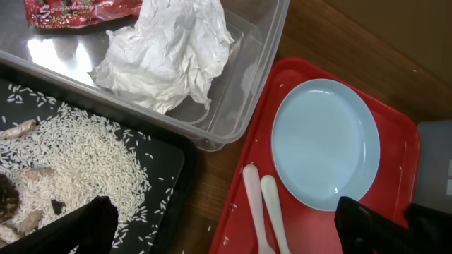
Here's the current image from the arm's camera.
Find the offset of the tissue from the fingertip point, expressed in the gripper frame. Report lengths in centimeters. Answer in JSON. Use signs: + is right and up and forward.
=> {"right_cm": -6.3, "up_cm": 3.3, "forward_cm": 18.2}
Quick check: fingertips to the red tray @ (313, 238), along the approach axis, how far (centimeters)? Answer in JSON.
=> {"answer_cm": 14.6}
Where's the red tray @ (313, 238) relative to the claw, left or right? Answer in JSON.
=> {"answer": "right"}
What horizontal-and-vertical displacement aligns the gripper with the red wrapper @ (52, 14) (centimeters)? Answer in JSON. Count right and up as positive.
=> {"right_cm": -18.8, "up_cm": 7.4}
